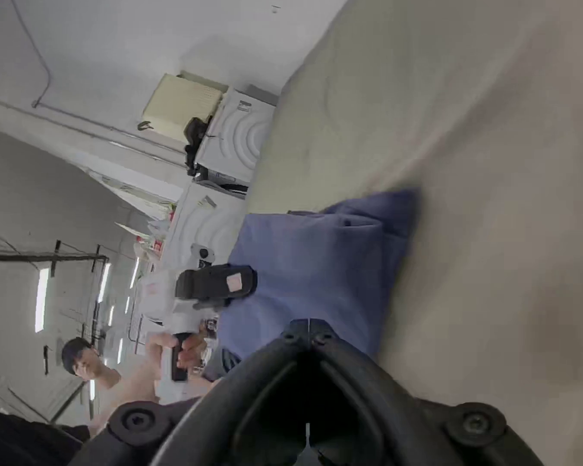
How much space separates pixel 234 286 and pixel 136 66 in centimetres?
205.1

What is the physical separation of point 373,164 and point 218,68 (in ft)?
5.25

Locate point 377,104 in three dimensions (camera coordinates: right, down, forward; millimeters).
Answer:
(88, -133, 220)

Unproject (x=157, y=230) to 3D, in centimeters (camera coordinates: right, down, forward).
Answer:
(-84.8, -0.2, 141.0)

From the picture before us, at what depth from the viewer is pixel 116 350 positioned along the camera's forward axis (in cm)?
400.7

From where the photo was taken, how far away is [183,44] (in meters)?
1.13

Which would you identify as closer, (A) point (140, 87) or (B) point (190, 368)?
(B) point (190, 368)

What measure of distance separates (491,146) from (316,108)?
41.4cm

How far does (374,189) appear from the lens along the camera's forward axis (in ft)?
0.63

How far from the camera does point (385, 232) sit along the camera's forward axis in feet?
0.52

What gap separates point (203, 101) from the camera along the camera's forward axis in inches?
54.85

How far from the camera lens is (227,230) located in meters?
1.24

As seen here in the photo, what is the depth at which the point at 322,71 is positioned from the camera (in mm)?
519

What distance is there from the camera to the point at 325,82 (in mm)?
448

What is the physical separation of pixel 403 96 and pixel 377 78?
0.258 ft

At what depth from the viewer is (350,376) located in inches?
2.69

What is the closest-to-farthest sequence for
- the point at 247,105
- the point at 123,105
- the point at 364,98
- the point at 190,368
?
the point at 364,98, the point at 190,368, the point at 247,105, the point at 123,105

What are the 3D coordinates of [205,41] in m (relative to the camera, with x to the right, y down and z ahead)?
(-0.534, -1.105, 1.092)

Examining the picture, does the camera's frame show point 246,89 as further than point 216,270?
Yes

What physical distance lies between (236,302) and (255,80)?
1.54 m

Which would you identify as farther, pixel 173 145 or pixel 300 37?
pixel 173 145

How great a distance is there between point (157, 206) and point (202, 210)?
2.38m

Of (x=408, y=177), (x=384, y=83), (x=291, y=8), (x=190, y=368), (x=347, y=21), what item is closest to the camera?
(x=408, y=177)
